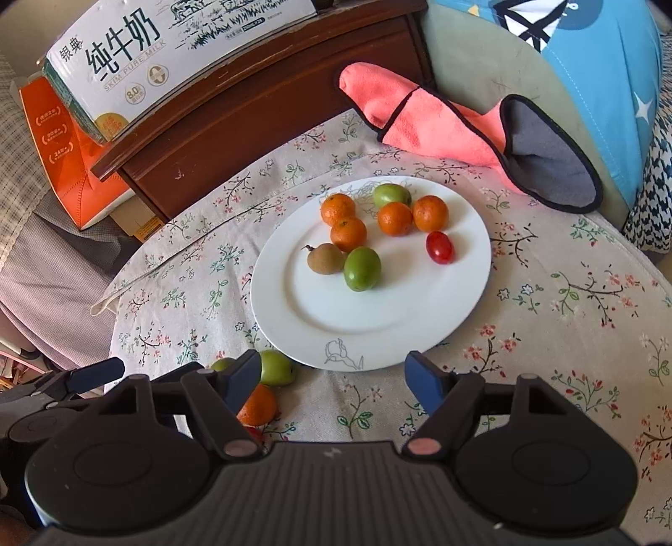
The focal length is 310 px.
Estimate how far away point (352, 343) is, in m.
0.212
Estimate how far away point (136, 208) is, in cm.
49.9
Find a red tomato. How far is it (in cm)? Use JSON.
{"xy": [439, 247], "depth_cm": 22.1}
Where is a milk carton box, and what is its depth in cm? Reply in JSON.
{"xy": [168, 51], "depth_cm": 28.2}
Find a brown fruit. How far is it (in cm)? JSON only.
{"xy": [324, 258], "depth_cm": 25.4}
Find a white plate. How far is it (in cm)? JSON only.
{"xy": [378, 319], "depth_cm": 22.3}
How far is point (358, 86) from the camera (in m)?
0.327
